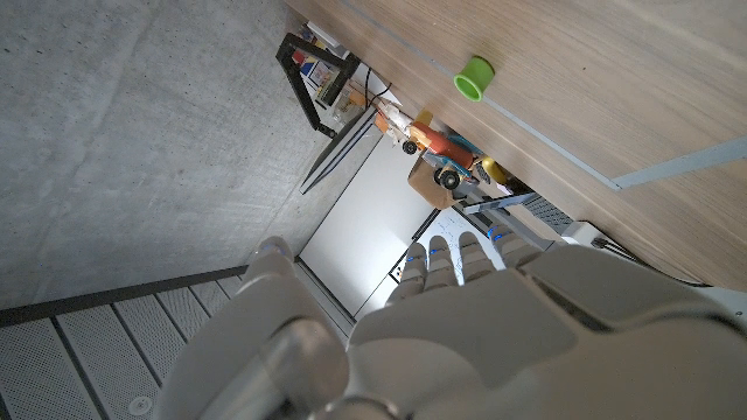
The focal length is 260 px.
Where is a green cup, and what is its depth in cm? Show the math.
Location: (473, 79)
Endpoints: (464, 67), (486, 88)
Apparent span = √((486 − 464)² + (88 − 67)²) = 30 px
Physical span ≈ 4.0 cm
Depth = focal length × physical span ÷ apparent span = 260 × 4.0 ÷ 30 = 34.7 cm
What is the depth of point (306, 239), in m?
2.85
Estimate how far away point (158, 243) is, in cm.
141.3
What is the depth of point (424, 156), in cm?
114.5
